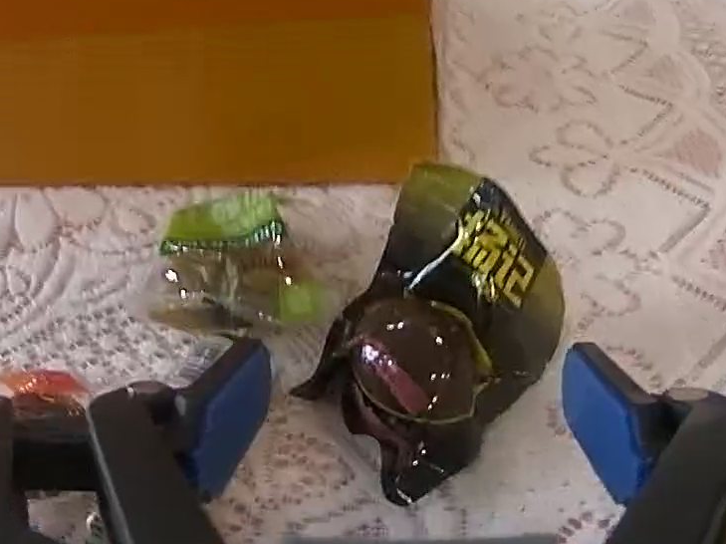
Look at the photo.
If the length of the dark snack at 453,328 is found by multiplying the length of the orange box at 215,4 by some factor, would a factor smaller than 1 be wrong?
no

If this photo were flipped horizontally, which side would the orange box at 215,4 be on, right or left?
right

